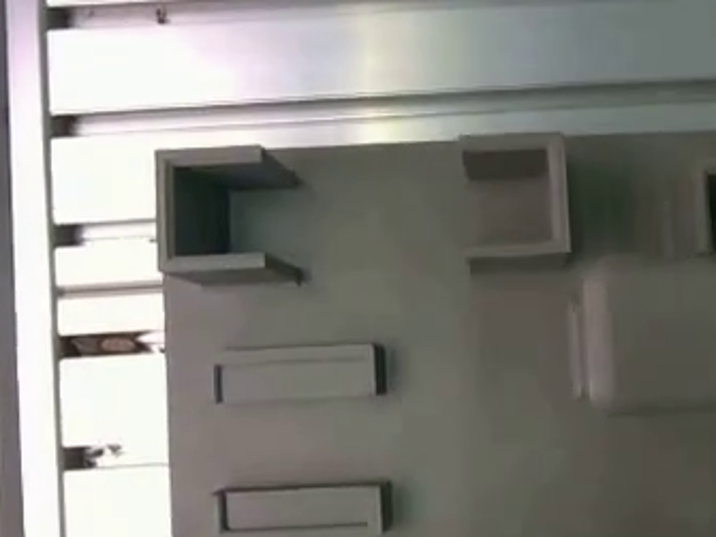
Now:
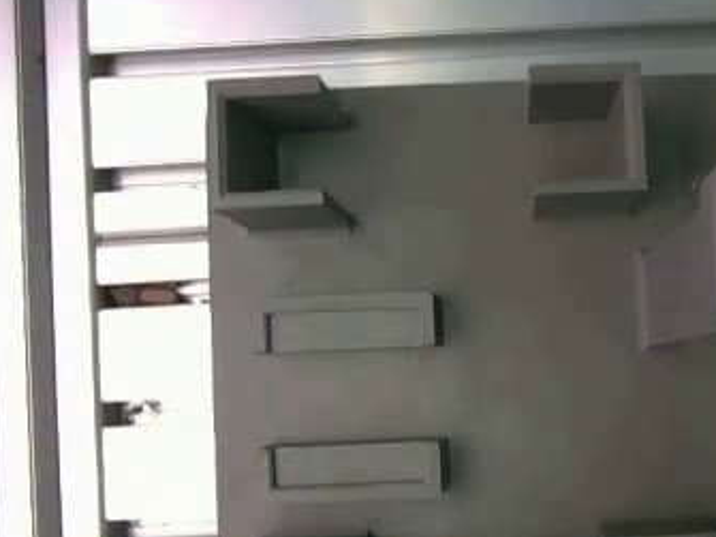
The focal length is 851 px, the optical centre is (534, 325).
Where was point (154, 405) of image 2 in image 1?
[115, 448]
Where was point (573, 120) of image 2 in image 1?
[510, 179]
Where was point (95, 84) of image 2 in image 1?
[56, 144]
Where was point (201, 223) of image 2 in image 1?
[158, 277]
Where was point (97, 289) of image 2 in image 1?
[59, 340]
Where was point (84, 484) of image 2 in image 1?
[46, 526]
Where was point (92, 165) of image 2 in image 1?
[54, 222]
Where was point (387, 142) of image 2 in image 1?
[334, 199]
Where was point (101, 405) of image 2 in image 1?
[63, 450]
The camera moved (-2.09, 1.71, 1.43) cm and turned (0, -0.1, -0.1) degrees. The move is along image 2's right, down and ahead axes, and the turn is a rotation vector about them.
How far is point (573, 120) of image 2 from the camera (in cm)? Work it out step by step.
In image 1: (510, 179)
Lens distortion: small
Corrected for the turn = (510, 179) rotated by (0, 0.1, 0.1) degrees = (512, 179)
Parallax in x = 512 − 573 = -61 px
Pixels from centre = 512 − 534 = -22 px
Depth = (focal length × move right − pixels from centre × move ahead) / parallax = (851 × (-2.09) − (-22) × 1.43) / (-61) = (-1778.59 − (-31.46)) / (-61) = -1747.13 / (-61) = 28.6 cm
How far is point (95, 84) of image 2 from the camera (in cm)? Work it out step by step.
In image 1: (56, 144)
Lens distortion: small
Corrected for the turn = (56, 144) rotated by (0, 0.1, 0.1) degrees = (58, 143)
Parallax in y = 143 − 84 = 59 px
Pixels from centre = 143 − 325 = -182 px
Depth = (focal length × move down − pixels from centre × move ahead) / parallax = (851 × 1.71 − (-182) × 1.43) / 59 = (1455.21 − (-260.26)) / 59 = 1715.47 / 59 = 29.1 cm
